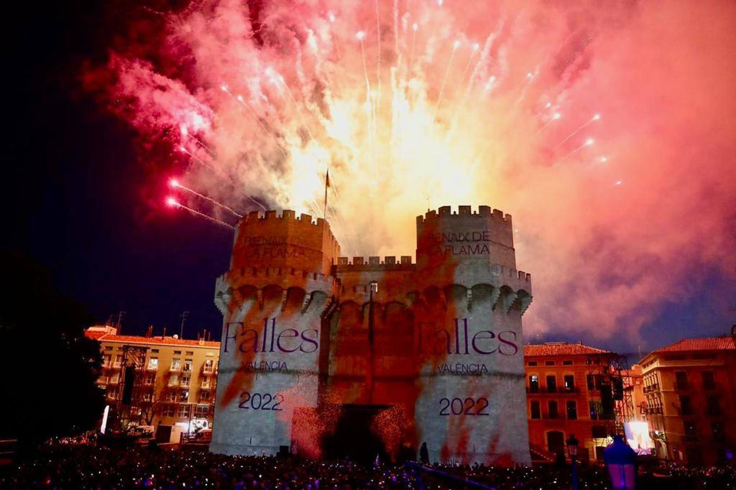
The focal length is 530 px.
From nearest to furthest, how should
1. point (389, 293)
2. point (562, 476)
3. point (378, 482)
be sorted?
point (378, 482)
point (562, 476)
point (389, 293)

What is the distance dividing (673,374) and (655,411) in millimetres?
6238

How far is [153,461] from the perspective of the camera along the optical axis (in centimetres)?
1980

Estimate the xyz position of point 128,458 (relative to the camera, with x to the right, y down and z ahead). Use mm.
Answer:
(-9095, 8132, 20203)

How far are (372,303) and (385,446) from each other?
363 inches

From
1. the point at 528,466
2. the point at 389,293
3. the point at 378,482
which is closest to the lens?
the point at 378,482

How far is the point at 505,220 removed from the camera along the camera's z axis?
33125 millimetres

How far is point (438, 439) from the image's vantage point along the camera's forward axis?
29156mm

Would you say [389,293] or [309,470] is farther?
[389,293]

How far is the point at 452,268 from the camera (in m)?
31.3

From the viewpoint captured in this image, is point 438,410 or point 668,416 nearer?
point 438,410

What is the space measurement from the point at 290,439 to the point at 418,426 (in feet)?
24.0

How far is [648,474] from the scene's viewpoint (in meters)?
11.5

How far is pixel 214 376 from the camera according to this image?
76.1 m

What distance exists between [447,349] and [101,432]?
3147cm

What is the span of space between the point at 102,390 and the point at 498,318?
2349cm

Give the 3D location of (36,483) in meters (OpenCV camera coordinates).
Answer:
(-8.57, 6.17, 13.75)

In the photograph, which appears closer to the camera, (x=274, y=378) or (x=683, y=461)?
(x=274, y=378)

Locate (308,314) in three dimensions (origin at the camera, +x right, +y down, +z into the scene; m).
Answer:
(-3.72, 4.35, 33.00)

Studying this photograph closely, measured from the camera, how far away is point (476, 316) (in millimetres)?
30922

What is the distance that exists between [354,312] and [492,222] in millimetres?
10830

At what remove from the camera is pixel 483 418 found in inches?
1145

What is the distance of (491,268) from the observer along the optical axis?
30984mm
